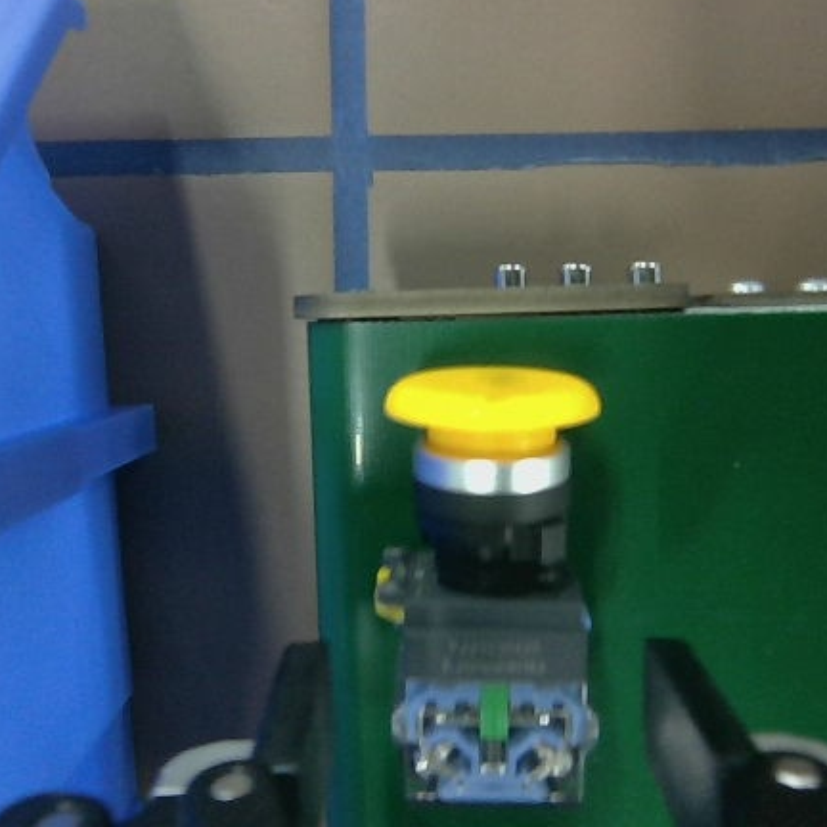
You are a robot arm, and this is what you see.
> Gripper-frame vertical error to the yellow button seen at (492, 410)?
Up 49 mm.
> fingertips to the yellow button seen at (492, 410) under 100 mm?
Yes.
